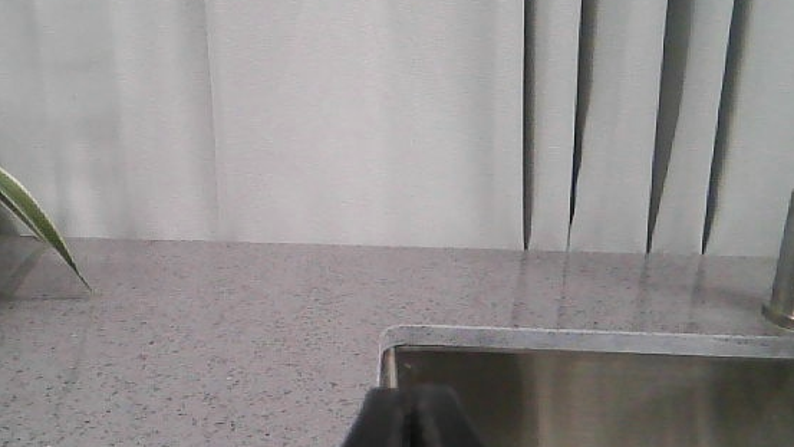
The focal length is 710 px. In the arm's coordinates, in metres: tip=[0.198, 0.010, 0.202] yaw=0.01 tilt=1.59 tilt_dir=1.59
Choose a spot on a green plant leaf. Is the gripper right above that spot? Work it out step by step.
Green plant leaf: at (2, 186)
Where the gripper would land: below the image
Offset right in the image: about -0.232 m
Offset up in the image: about 0.344 m
Image right, in the arm's axes = (cos(yaw), sin(yaw)) = (cos(0.01), sin(0.01)) = (1.000, 0.010)
Image up, in the arm's axes = (-sin(yaw), cos(yaw)) = (-0.010, 1.000)
Move = offset right * image right + offset up * image up = -0.232 * (1.000, 0.010) + 0.344 * (-0.010, 1.000) = (-0.235, 0.342) m
Goal = tip + move = (0.198, 0.010) + (-0.235, 0.342) = (-0.037, 0.352) m
Distance to move = sqrt((-0.235)^2 + 0.342^2) = 0.415 m
Lined up (within 0.02 m)? 0.415 >= 0.02, so no
